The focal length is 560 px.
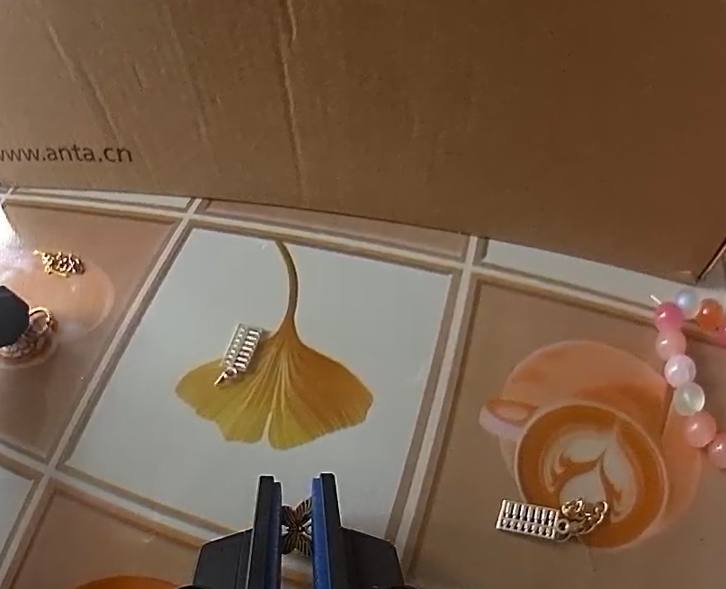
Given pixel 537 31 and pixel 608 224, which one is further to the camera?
pixel 608 224

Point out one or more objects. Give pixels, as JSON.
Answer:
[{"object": "gold ring", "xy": [40, 319]}, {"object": "butterfly charm", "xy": [299, 530]}]

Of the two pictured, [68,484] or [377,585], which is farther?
[68,484]

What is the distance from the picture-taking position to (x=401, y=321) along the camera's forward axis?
163mm

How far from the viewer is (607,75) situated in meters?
0.120

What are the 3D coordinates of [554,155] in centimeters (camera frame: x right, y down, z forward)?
(5.4, -4.0, 14.5)

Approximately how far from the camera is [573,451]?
14.3 cm

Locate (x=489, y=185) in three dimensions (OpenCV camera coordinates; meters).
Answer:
(0.038, -0.033, 0.161)

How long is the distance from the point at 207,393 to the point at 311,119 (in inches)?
3.27

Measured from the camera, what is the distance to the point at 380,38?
12.8 centimetres

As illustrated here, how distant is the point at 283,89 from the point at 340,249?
54mm

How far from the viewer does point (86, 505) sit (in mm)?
122

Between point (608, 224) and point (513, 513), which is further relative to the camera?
point (608, 224)

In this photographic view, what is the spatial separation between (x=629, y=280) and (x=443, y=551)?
112mm

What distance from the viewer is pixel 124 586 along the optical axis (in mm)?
110

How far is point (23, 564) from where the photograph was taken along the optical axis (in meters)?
0.111

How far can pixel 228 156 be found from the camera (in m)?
0.172

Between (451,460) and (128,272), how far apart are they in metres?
0.116
